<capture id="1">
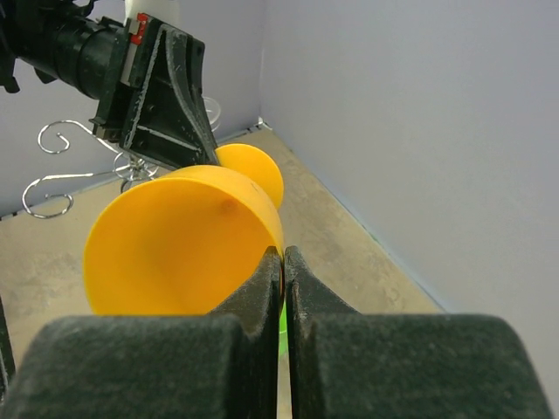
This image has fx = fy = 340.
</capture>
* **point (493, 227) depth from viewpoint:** 55.1 cm
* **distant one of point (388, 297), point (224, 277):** point (388, 297)
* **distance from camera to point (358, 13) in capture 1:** 60.1 cm
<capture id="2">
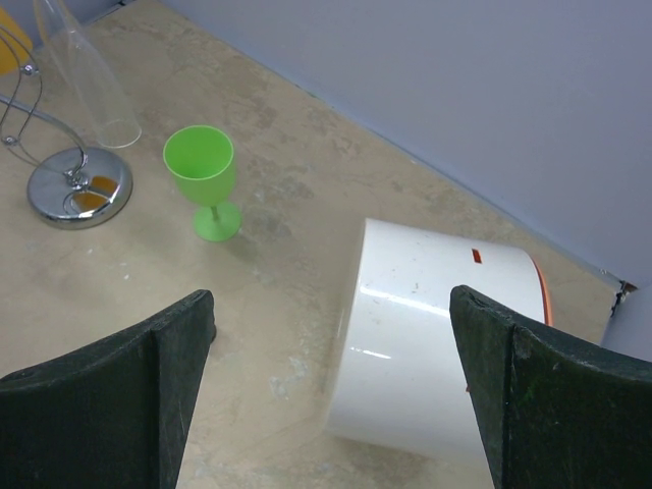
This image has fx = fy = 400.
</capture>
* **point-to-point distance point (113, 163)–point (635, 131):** 76.0 cm
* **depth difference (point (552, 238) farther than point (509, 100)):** 11.2 cm
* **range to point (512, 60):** 54.1 cm
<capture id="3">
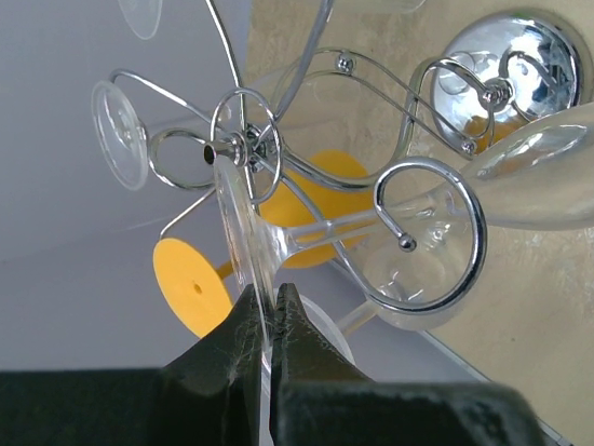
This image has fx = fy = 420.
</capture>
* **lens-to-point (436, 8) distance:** 43.6 cm
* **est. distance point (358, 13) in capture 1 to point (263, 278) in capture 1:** 63.6 cm
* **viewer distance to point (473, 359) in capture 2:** 12.7 cm
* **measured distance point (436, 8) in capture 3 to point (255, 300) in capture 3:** 42.9 cm
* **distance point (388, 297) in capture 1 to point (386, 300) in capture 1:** 1.0 cm
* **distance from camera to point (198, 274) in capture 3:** 25.1 cm
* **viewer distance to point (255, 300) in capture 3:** 12.3 cm
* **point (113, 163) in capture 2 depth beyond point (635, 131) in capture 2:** 12.4 cm
